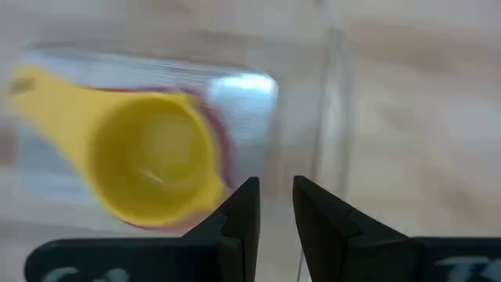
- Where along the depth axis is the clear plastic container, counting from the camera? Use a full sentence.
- From where the picture was taken, the clear plastic container is about 204 millimetres away.
